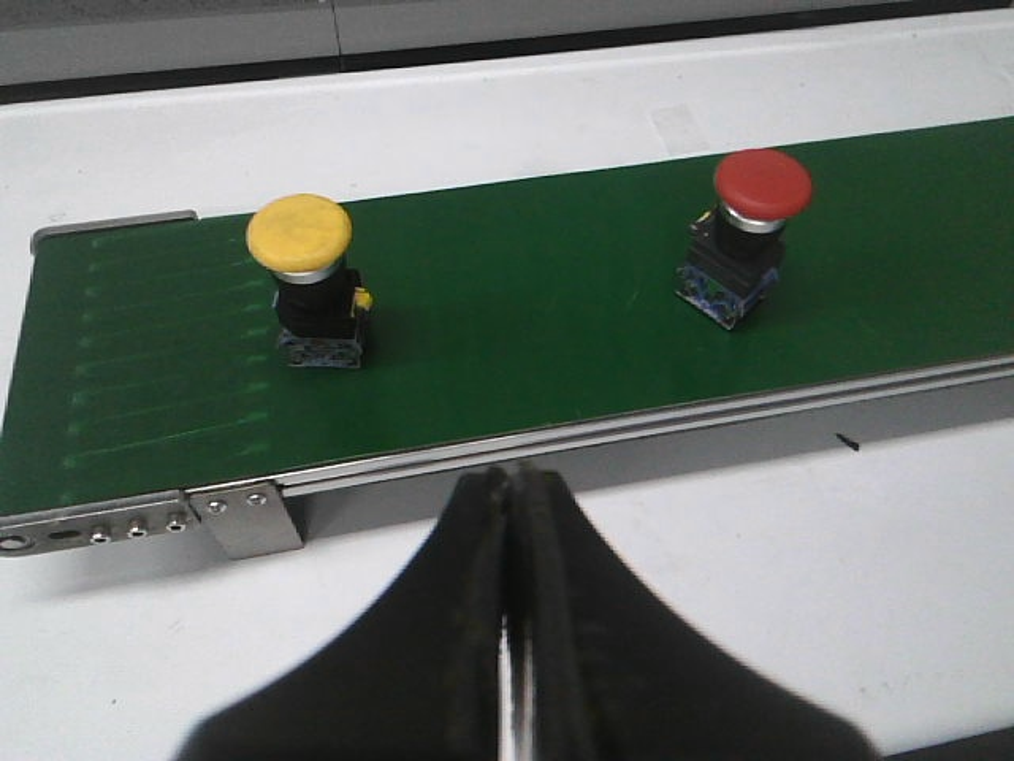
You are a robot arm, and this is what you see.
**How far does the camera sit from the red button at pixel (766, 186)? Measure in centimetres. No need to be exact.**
31 cm

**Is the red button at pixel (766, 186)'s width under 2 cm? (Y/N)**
N

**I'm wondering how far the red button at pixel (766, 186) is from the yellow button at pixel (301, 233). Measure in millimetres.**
183 mm

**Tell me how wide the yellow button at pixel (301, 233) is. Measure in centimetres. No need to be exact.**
4 cm

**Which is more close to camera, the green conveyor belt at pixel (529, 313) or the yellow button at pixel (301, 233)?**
the yellow button

